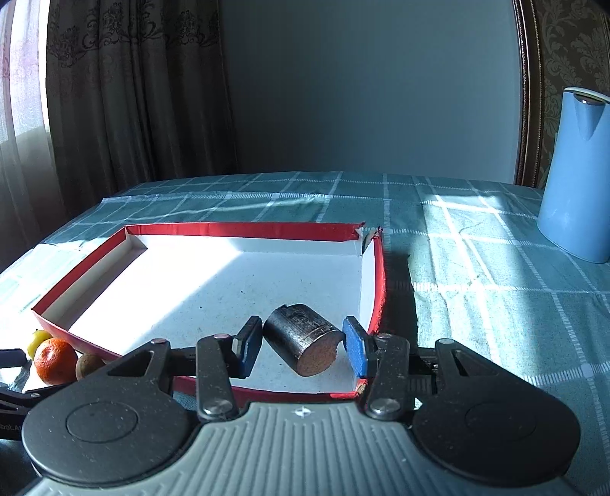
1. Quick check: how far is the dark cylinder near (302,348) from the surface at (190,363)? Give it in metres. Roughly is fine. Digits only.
0.05
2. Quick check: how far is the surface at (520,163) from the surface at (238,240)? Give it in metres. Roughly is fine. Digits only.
0.88
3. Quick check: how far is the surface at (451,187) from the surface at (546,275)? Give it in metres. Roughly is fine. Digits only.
0.29
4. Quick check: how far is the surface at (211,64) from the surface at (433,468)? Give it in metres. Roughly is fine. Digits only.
1.46
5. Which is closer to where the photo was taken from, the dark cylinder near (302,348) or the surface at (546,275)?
dark cylinder near (302,348)
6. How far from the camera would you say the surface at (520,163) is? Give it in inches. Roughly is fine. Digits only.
26
